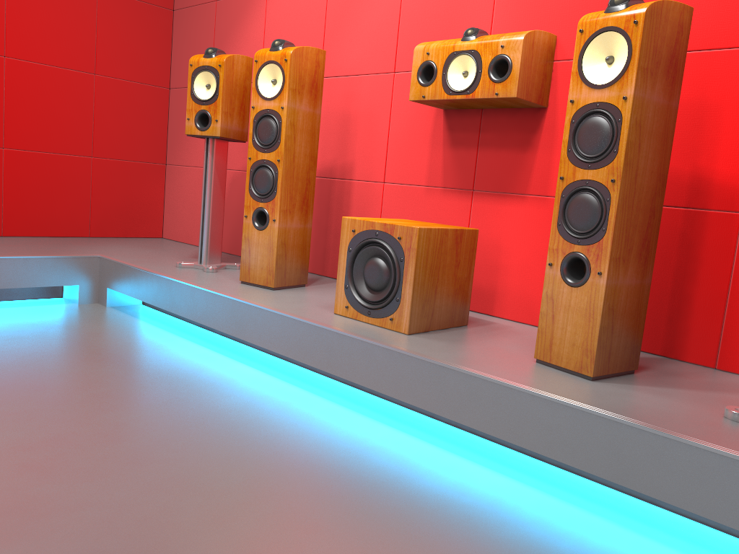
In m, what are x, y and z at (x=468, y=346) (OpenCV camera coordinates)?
(0.32, 0.22, 2.04)

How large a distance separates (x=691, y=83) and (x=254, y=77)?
1.67m

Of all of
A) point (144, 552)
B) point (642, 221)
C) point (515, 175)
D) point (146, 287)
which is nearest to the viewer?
point (144, 552)

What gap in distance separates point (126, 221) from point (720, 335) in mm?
3507

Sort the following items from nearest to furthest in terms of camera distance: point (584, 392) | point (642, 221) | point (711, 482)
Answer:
point (711, 482) → point (584, 392) → point (642, 221)

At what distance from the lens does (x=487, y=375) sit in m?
1.72

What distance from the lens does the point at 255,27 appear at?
3.61m

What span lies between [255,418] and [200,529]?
0.64 meters

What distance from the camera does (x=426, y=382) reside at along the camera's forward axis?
72.8 inches

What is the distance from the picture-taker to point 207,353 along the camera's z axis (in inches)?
102

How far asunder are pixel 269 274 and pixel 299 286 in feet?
0.64

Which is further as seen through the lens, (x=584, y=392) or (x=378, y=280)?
(x=378, y=280)

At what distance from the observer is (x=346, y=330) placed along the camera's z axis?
211cm

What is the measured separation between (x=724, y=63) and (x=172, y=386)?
2058 mm

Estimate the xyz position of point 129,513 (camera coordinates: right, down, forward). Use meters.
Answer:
(-0.50, 0.50, 1.34)

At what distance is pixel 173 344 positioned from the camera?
267 cm

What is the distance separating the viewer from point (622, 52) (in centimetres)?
169

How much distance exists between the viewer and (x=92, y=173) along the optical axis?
3987mm

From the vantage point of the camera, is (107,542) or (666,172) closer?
(107,542)

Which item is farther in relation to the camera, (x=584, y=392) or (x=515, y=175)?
(x=515, y=175)

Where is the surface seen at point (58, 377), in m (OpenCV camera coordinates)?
(-1.04, 0.34, 2.13)

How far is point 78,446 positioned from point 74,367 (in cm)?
70

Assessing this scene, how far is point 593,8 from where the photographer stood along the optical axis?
7.47ft
